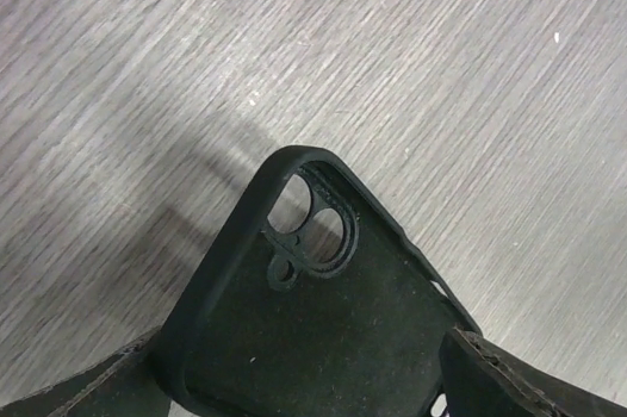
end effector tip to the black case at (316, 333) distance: 0.4cm
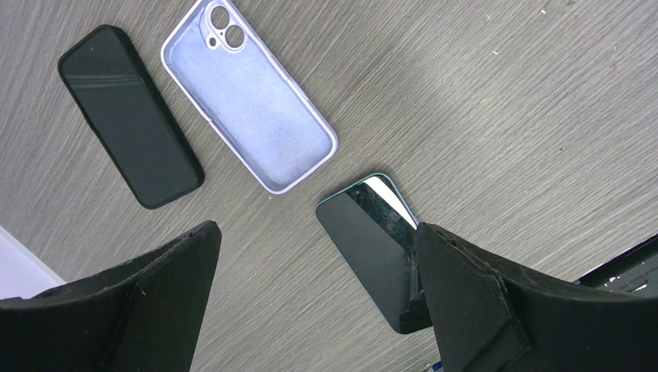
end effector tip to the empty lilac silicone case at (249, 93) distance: 16.1cm
